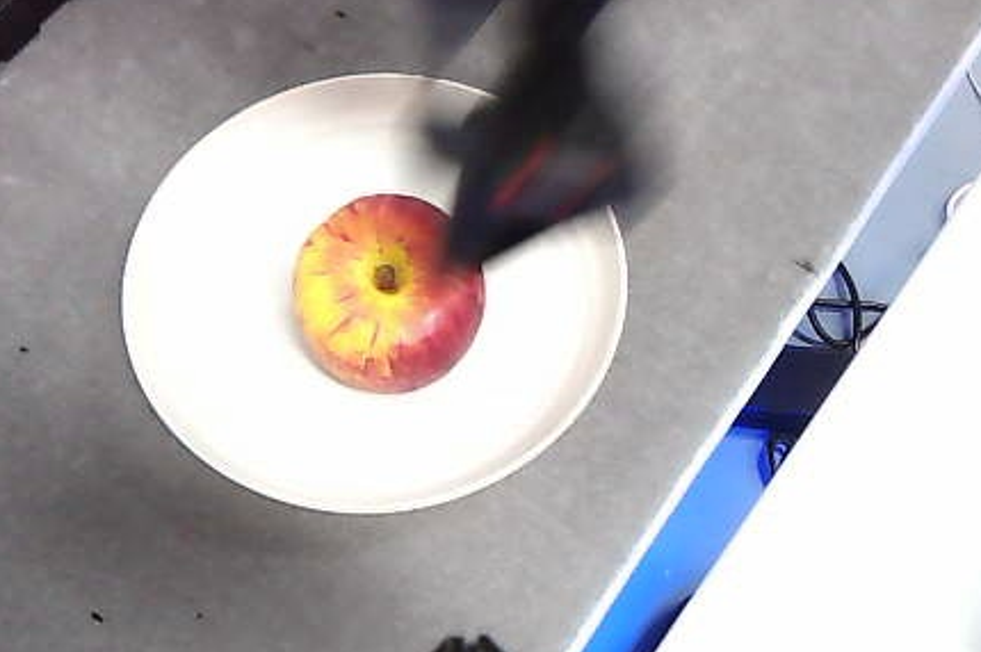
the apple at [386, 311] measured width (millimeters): 72
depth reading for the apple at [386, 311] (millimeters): 389
